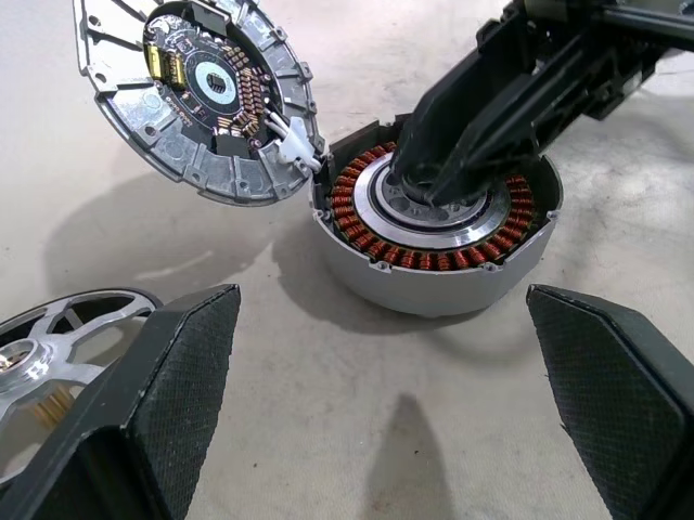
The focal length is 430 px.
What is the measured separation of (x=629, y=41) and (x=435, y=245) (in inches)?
3.32

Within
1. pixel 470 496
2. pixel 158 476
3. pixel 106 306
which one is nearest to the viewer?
pixel 158 476

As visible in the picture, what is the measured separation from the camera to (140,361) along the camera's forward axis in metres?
0.07

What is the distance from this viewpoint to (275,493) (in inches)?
4.81

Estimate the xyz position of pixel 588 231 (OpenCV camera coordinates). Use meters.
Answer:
(0.101, -0.013, 0.178)

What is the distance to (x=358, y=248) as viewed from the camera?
147 millimetres

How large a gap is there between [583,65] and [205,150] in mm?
115

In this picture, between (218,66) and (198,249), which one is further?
(198,249)

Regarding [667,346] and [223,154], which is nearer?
[667,346]

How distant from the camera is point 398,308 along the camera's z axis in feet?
0.48

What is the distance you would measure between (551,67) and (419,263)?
0.07 meters

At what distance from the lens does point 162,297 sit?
0.552ft

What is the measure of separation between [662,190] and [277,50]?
0.582ft

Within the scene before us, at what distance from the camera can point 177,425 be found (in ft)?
0.23

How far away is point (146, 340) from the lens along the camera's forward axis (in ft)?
0.23

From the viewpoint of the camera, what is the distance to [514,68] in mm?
162

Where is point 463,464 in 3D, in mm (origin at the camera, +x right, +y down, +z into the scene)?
(34, 59, 124)

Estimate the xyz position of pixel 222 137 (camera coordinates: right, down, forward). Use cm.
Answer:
(-3.8, -3.8, 13.1)

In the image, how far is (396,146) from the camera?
0.17 m

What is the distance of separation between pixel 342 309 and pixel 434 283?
40 mm

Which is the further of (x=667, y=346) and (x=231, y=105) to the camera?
(x=231, y=105)

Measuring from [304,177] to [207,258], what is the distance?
0.195ft

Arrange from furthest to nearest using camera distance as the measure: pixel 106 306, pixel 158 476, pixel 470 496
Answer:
1. pixel 106 306
2. pixel 470 496
3. pixel 158 476
